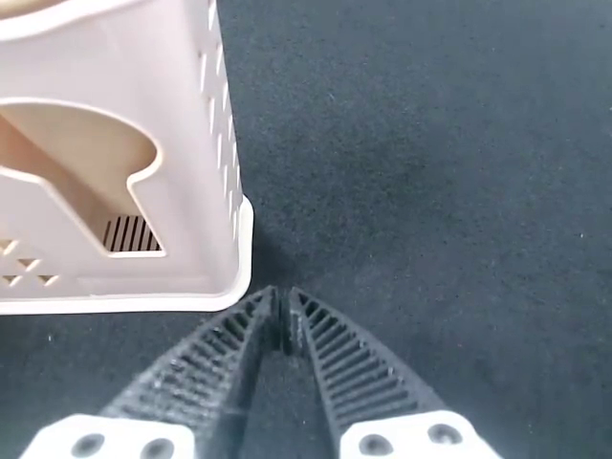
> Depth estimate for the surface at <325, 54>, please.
Approx. 28.4 centimetres
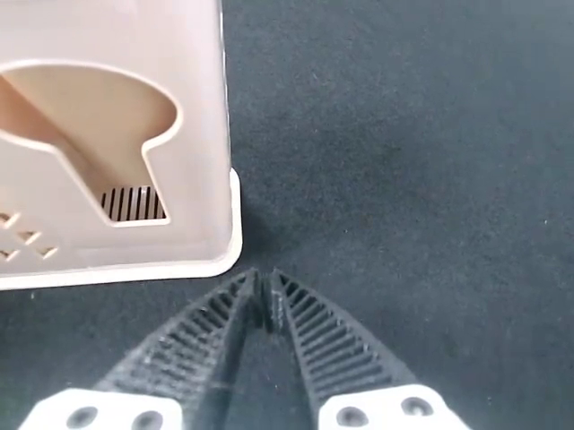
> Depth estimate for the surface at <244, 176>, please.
Approx. 22.1 centimetres
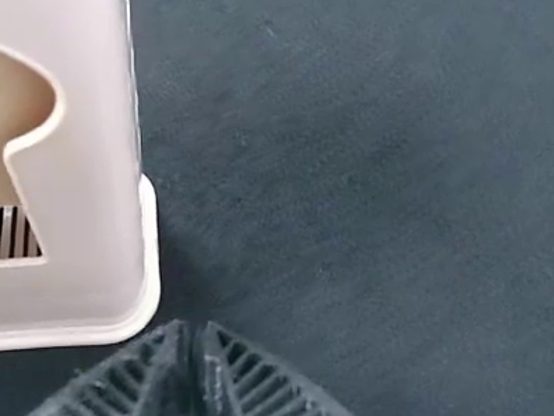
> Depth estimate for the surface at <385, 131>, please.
Approx. 24.8 centimetres
